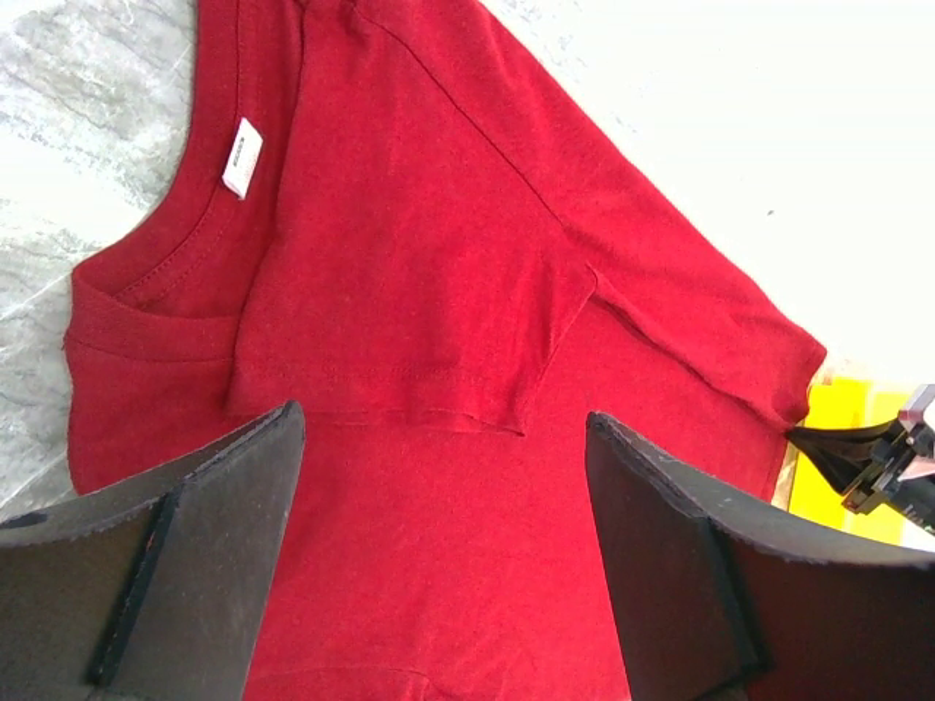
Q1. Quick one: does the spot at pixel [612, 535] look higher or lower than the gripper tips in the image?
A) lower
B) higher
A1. A

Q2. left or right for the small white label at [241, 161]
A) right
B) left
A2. B

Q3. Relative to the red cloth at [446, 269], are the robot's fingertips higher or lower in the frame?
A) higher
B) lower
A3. B

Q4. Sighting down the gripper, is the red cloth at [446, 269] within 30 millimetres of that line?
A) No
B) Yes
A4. A

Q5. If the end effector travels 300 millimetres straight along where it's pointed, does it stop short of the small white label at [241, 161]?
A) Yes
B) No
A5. B

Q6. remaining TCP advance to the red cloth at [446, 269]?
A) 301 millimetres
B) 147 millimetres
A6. B

